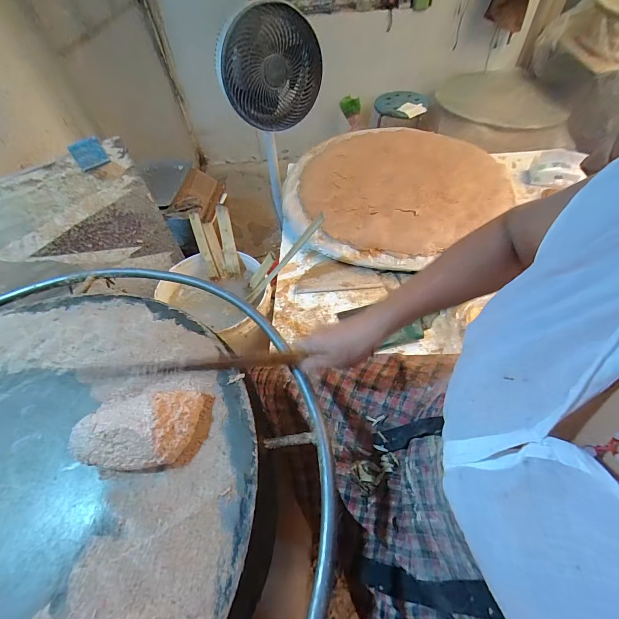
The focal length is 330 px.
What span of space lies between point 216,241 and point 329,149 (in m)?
0.540

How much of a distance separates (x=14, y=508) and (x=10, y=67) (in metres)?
1.241

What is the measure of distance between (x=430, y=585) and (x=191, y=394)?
364mm

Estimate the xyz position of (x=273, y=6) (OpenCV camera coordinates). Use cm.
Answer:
(-8.7, -73.3, 79.0)

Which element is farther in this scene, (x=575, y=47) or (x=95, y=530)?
(x=575, y=47)

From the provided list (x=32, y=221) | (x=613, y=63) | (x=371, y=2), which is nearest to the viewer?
(x=32, y=221)

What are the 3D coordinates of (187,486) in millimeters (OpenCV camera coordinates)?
(-147, 214, 395)

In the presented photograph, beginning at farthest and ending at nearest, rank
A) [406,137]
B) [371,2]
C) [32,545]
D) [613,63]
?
[371,2]
[613,63]
[406,137]
[32,545]

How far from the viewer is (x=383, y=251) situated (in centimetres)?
83.0

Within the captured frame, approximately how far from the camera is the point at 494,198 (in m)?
0.913

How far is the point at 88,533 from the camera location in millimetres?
370

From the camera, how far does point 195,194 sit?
1.368m

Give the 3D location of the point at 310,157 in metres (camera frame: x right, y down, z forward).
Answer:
(0.003, -0.522, 1.124)

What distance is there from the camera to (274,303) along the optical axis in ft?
2.618

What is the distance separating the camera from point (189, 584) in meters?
0.341

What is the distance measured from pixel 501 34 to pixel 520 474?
2297 mm

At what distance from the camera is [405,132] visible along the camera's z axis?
1.124 m

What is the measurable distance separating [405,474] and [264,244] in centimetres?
166.5

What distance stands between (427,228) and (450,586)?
28.84 inches

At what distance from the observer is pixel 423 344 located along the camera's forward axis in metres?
0.708

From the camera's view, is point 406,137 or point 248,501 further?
point 406,137

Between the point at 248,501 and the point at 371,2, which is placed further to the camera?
the point at 371,2

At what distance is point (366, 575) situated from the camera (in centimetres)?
47.4
